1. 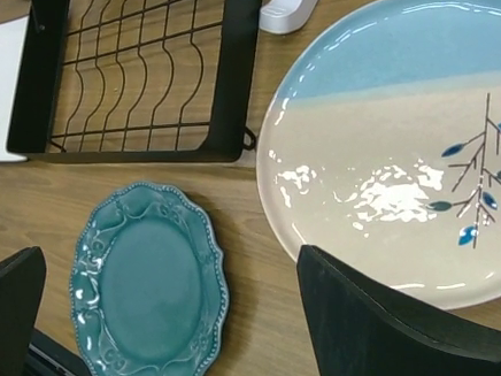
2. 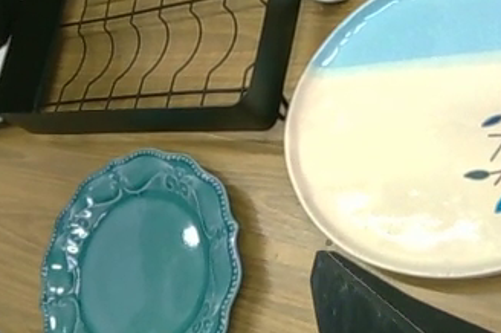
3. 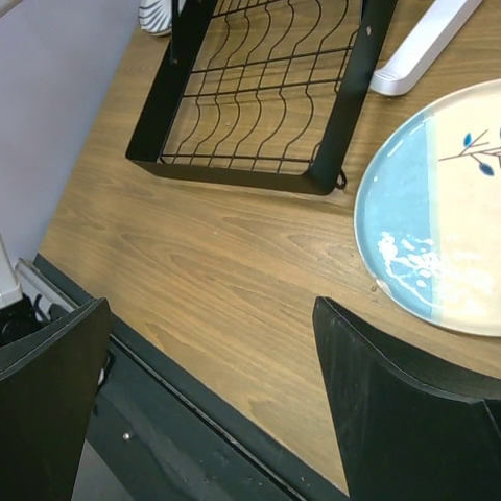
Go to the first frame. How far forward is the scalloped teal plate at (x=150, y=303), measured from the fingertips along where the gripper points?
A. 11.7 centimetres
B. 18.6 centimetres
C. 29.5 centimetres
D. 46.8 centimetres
A.
